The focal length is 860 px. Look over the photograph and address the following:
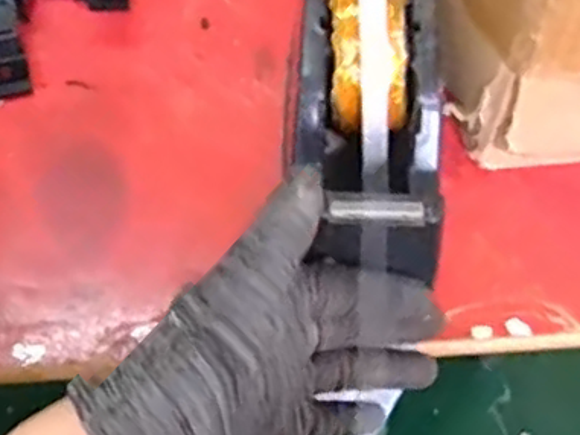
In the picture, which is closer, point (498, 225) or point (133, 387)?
point (133, 387)

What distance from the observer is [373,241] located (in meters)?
0.351

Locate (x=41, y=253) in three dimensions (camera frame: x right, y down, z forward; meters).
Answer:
(-0.126, 0.018, 0.442)

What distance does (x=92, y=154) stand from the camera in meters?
0.466

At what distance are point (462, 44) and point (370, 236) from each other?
0.136 meters

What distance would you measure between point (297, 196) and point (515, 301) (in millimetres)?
162

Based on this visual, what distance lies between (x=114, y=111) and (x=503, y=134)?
213 mm

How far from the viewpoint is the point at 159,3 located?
525 millimetres

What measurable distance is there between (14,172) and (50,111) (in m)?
0.041

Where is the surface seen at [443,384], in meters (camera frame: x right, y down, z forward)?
(0.220, 0.237, 1.233)

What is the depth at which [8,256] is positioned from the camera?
17.35 inches

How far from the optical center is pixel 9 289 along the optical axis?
43.4cm

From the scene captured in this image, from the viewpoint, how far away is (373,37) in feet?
1.229

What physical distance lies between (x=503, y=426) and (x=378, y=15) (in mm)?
915

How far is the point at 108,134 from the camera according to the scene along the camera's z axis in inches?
18.59

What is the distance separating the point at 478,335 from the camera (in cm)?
42.1

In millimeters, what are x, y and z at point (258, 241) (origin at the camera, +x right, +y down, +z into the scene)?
(-12, 8, 319)

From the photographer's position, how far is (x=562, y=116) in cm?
41.1

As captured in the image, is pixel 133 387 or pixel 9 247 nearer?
pixel 133 387

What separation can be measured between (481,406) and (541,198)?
0.786 m

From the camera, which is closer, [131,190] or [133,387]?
[133,387]
